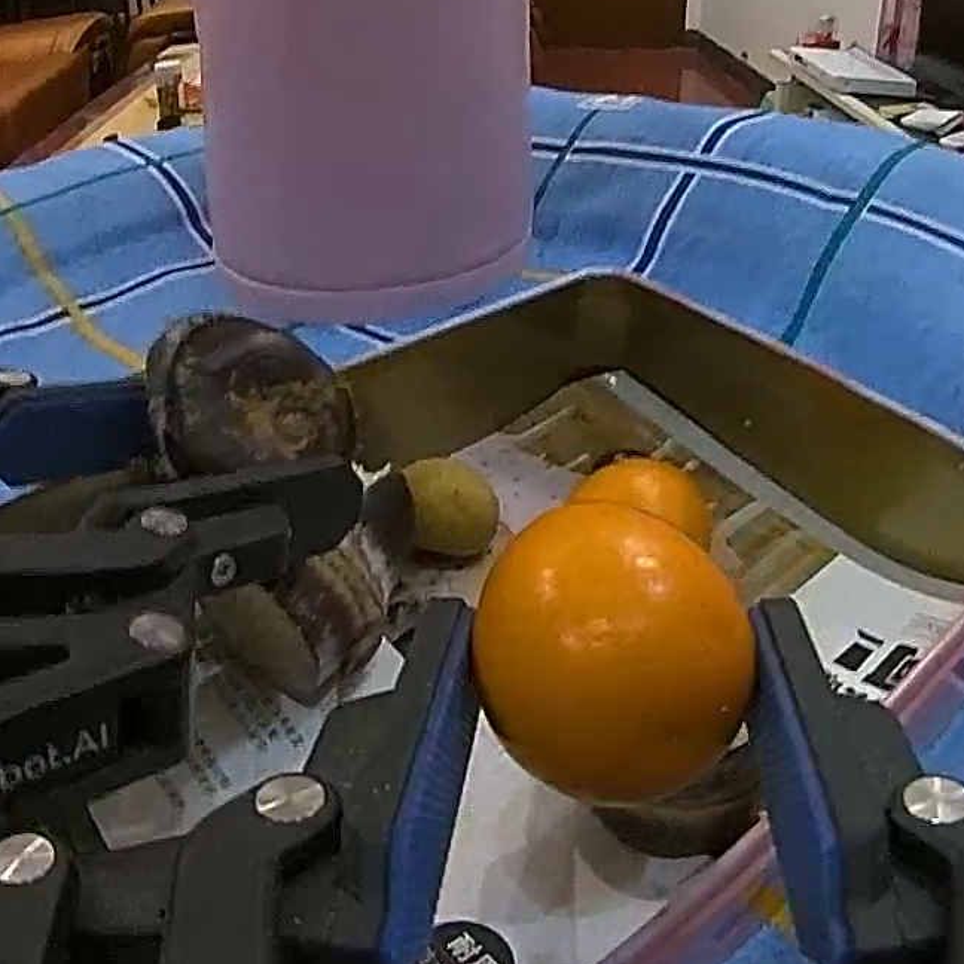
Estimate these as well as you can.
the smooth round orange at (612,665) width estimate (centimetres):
3.7
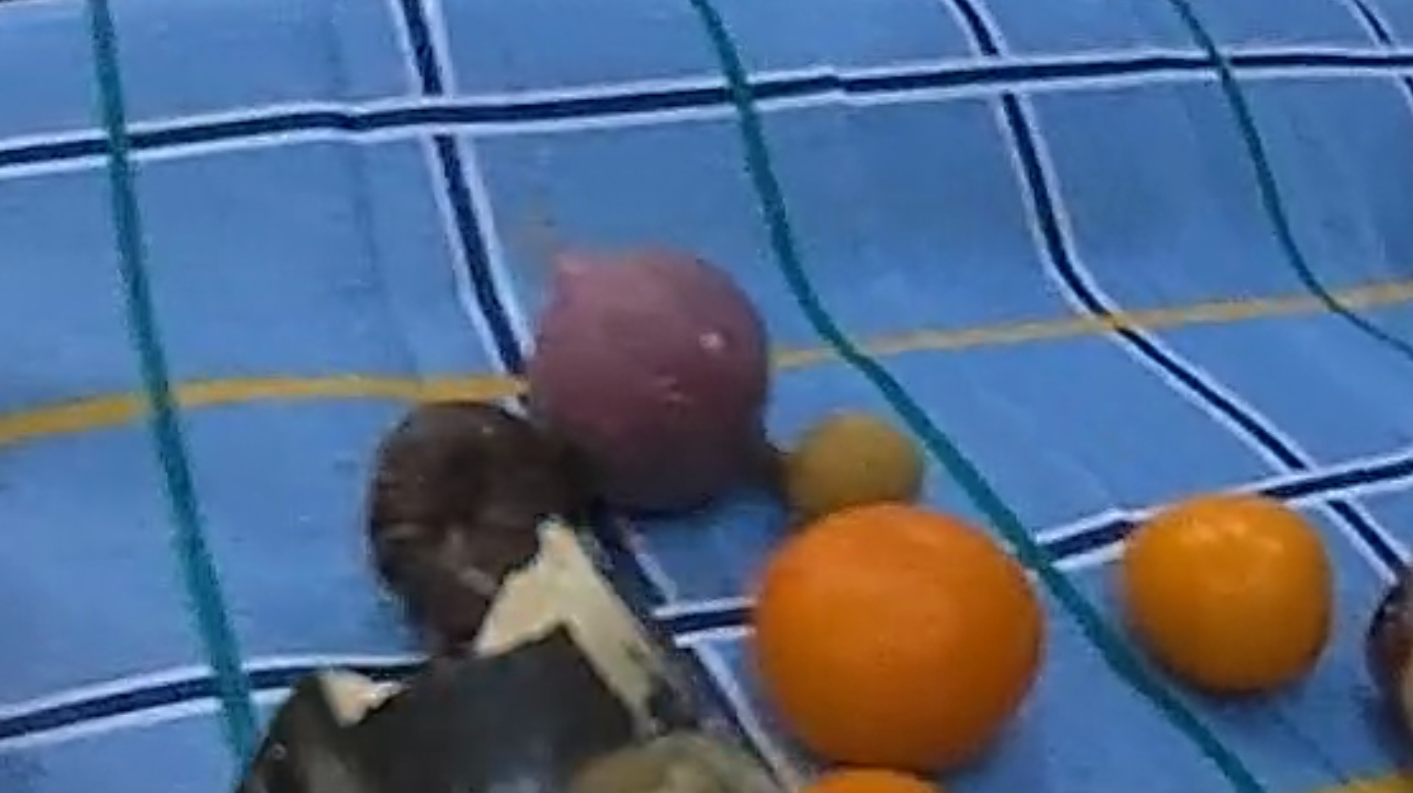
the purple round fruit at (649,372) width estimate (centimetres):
4.6
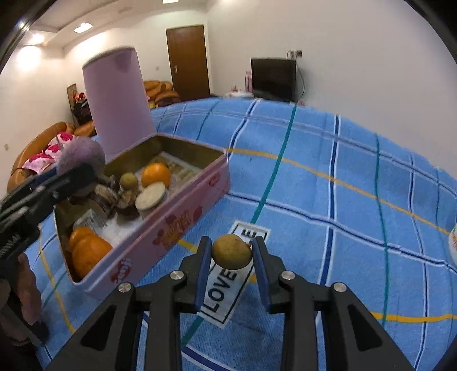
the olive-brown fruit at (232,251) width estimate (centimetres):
2.8
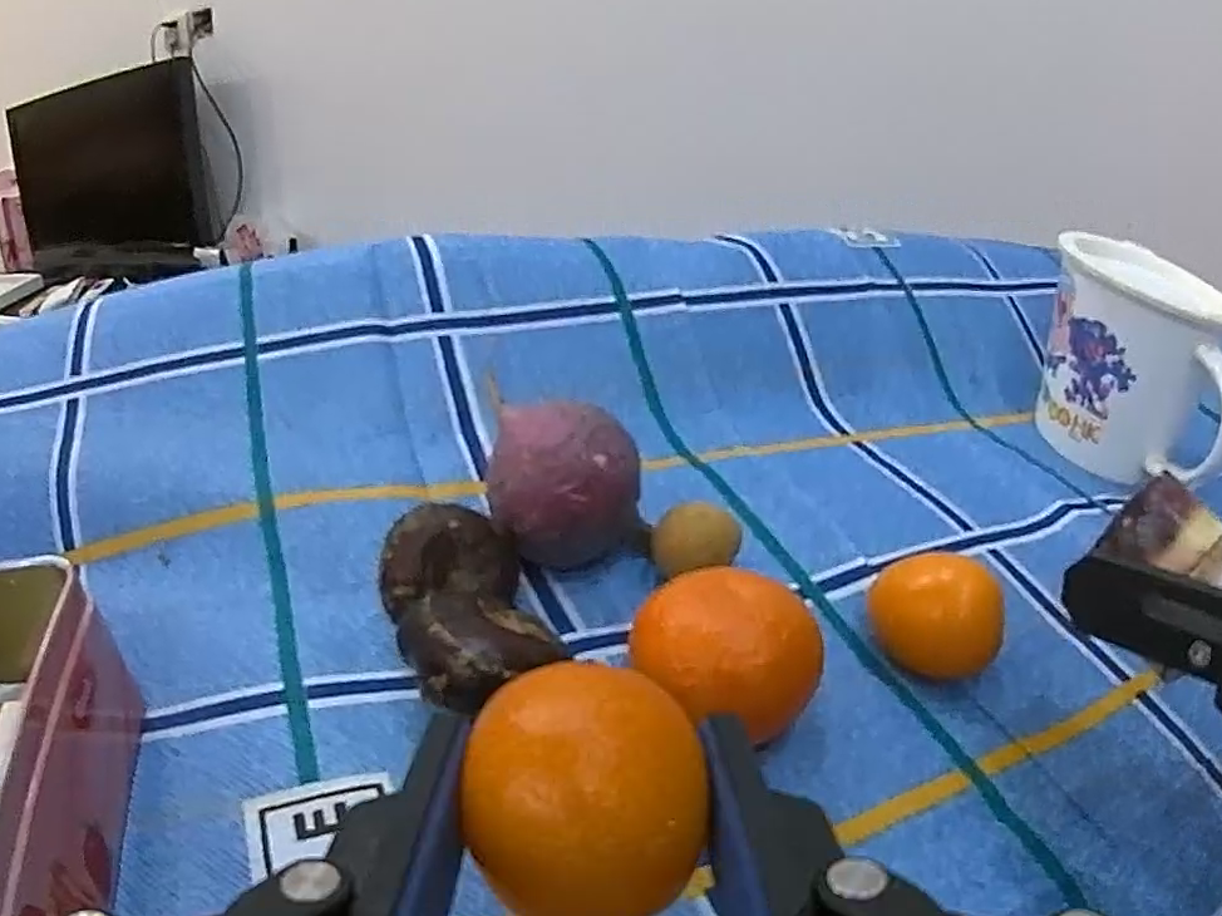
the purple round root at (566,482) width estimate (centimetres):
4.4
